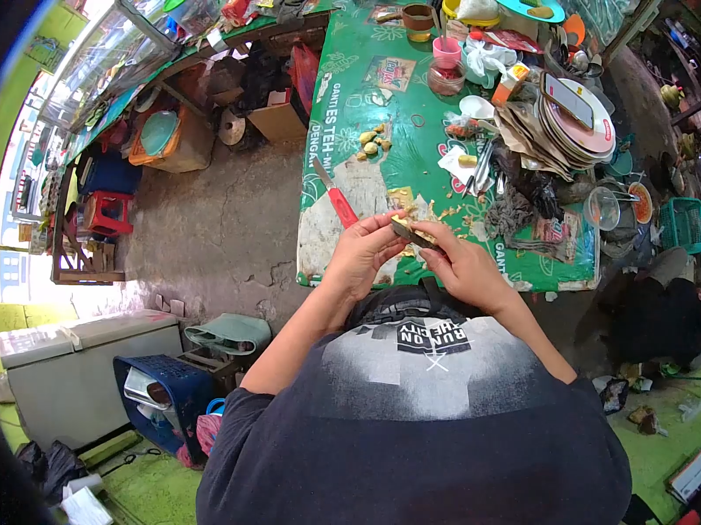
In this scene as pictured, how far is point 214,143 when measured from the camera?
4.954 feet

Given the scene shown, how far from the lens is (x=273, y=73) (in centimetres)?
109.6

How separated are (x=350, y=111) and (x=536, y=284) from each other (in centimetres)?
58.3

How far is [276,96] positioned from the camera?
1.100m

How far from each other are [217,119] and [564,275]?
5.940 ft

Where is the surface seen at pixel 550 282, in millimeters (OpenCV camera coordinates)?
(438, 47, 477)

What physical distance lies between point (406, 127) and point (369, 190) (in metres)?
0.172

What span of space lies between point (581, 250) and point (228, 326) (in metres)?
1.557

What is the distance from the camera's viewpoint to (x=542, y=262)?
480mm

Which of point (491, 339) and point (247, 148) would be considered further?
point (247, 148)

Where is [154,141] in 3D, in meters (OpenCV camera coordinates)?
(-1.132, -0.660, 1.111)

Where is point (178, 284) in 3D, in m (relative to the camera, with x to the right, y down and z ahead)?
(-1.226, 0.162, 1.625)

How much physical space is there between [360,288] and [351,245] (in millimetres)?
60

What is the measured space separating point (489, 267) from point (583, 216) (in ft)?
1.308

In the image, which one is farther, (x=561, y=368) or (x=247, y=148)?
(x=247, y=148)

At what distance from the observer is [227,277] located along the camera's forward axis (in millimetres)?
1533

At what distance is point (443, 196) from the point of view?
0.530 m

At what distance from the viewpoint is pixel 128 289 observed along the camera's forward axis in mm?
1799

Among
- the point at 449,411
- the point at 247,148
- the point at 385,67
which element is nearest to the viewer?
the point at 449,411

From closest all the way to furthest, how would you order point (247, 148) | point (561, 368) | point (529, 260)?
point (561, 368), point (529, 260), point (247, 148)

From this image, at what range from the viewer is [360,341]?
0.261 m

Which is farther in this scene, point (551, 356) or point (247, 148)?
point (247, 148)

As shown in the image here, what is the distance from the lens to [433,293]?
39.3 centimetres
